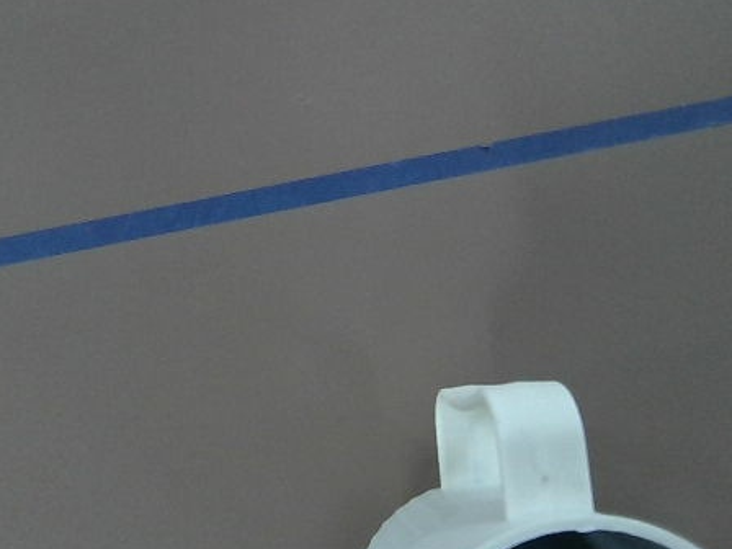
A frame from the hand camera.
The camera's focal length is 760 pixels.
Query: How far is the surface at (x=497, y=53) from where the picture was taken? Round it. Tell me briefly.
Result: I'd estimate 29 centimeters.
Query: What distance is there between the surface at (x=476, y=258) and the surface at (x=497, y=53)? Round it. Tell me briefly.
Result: Somewhere around 8 centimeters.
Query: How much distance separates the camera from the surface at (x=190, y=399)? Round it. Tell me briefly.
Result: About 26 centimeters from the camera.
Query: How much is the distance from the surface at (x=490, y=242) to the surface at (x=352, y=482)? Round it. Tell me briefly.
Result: I get 10 centimeters.
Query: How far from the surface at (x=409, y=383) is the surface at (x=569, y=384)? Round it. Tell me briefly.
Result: ~6 centimeters
